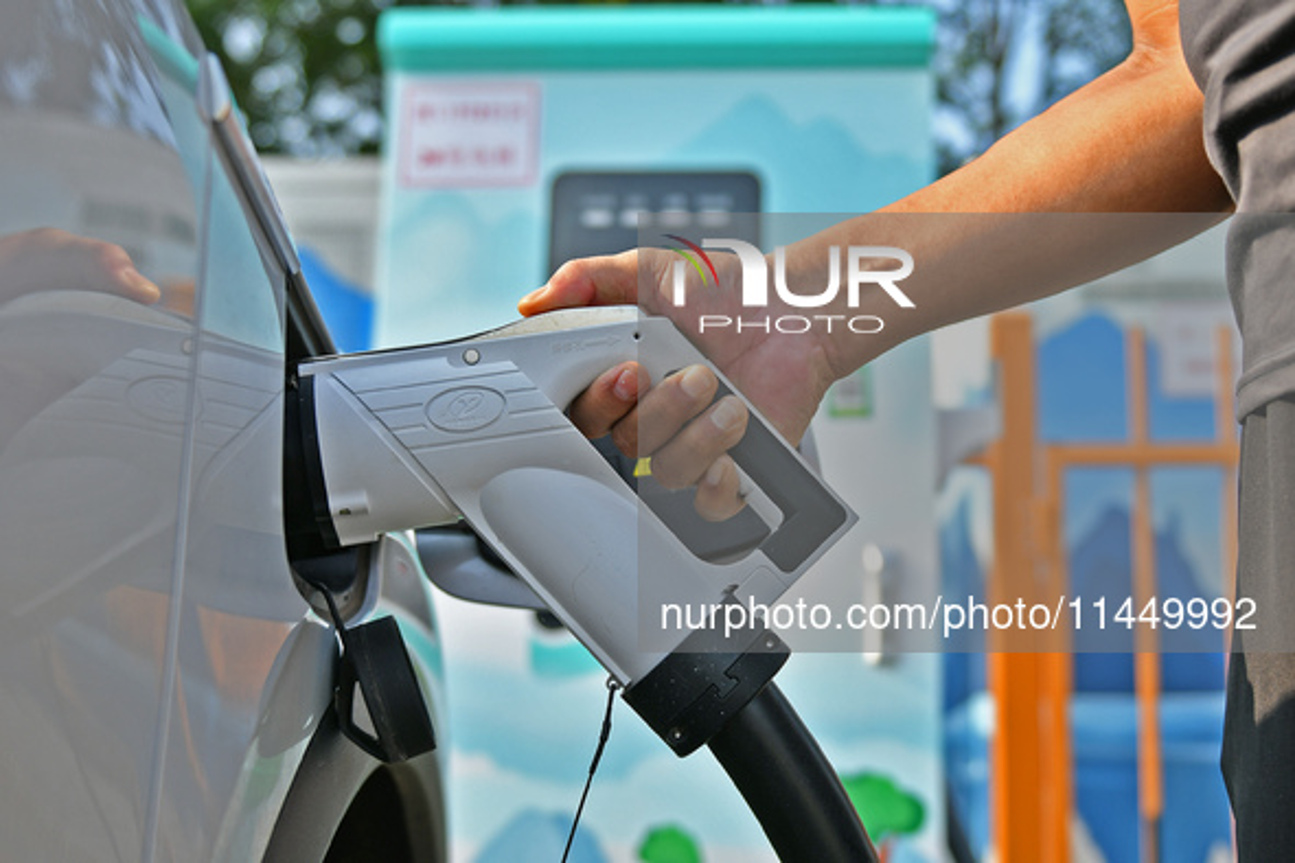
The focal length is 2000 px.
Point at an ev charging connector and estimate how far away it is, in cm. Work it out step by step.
Position in the image: (562, 496)
Edges: (312, 360), (785, 649)
Size in the image = sqrt((785 - 312)**2 + (649 - 360)**2) = 554 px
Physical size ~ 23.0 cm
Distance from the camera = focal length * physical size / size in the image = 2000 * 23.0 / 554 = 83.0 cm
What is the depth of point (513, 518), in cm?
83.1
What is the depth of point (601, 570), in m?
0.82
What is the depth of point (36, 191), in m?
0.64
